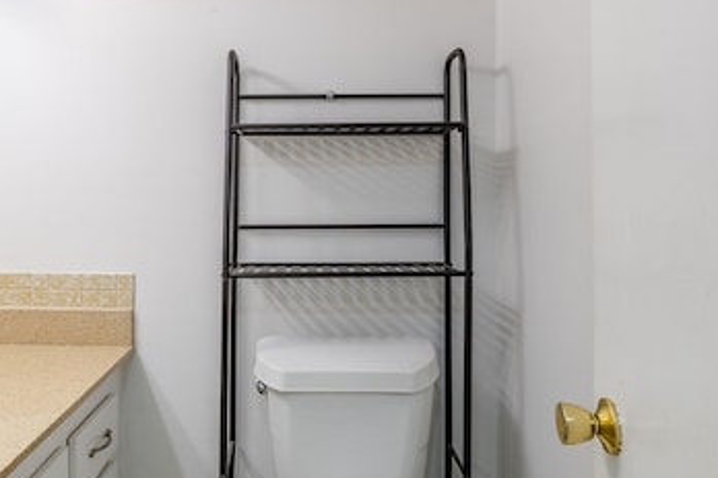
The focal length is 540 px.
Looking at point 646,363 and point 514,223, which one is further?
point 514,223

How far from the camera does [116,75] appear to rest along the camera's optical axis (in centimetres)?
156

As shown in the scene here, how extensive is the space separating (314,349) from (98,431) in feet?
2.06

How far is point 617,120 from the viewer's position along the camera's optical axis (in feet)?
2.21

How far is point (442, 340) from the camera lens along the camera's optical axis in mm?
1767

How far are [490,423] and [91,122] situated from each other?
1548 mm

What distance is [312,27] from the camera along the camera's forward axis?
1628mm

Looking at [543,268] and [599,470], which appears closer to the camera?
[599,470]

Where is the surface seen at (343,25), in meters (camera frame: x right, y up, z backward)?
(-0.06, 0.67, -1.64)

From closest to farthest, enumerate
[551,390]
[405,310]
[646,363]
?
[646,363] < [551,390] < [405,310]

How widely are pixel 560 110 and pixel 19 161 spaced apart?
156 cm

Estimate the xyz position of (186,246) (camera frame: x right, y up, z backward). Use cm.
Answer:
(-55, -2, -165)

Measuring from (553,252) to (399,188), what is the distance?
0.49 metres

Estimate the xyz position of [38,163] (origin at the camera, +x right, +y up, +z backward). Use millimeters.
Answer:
(-1018, 236, -1566)

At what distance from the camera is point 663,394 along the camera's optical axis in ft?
2.02

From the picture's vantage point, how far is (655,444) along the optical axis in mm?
629

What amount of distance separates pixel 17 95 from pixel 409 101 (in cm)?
123

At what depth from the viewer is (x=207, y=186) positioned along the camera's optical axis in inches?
64.4

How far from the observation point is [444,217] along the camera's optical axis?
1.69 metres

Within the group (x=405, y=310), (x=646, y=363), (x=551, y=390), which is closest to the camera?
(x=646, y=363)

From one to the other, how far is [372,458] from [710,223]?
120 centimetres

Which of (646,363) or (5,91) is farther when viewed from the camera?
(5,91)

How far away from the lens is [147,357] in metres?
1.66
